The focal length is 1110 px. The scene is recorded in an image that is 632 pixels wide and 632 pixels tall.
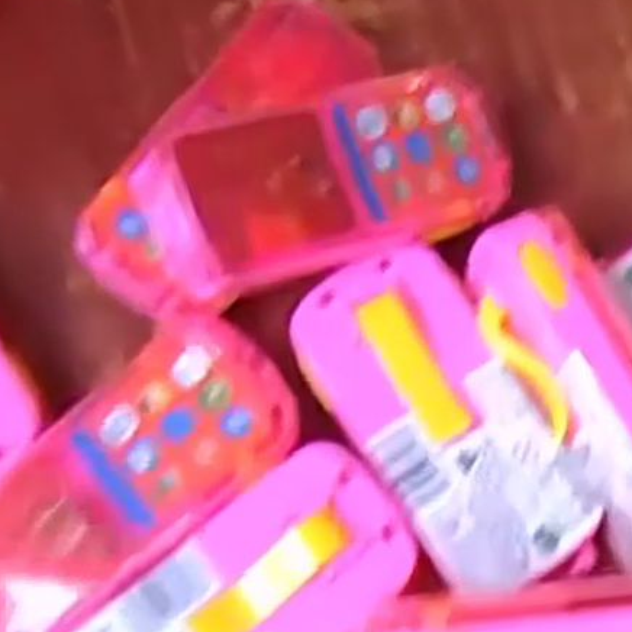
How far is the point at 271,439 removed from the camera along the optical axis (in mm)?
291

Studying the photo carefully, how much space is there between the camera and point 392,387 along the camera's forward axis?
29.5 cm

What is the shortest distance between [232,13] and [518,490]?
179 millimetres

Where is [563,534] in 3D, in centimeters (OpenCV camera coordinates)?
(6.3, 5.6, 27.7)

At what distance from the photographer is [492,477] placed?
284mm

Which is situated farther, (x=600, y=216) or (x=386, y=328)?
(x=600, y=216)

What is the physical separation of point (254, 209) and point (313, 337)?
0.041 meters

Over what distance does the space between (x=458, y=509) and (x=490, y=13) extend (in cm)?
16.5

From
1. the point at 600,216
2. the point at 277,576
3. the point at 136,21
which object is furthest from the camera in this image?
the point at 136,21

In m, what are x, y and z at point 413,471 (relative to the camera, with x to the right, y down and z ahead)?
(0.026, 0.041, 0.287)

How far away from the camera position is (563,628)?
0.246 meters

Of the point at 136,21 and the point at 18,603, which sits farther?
the point at 136,21

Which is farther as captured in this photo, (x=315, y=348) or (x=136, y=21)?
(x=136, y=21)

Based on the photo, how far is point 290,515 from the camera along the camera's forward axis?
287mm

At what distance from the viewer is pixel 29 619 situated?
0.286 m

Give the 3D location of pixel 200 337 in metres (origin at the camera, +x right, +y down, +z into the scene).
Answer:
(-0.030, 0.006, 0.304)

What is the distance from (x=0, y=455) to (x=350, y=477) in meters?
0.090

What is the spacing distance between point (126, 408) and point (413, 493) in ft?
0.255

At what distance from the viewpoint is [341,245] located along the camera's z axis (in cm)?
29.2

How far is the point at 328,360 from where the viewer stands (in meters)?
0.302

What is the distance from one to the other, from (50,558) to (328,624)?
72 millimetres

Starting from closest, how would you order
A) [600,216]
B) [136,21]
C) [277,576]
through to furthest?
1. [277,576]
2. [600,216]
3. [136,21]

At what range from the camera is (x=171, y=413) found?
29.5 centimetres
